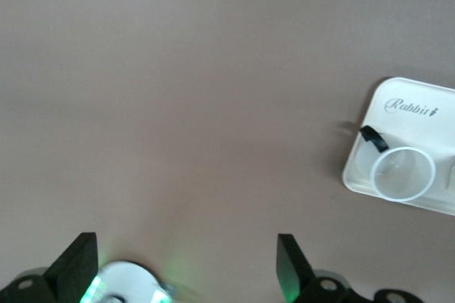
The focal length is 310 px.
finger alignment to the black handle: Right 28 cm, up 3 cm
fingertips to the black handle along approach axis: 33 cm
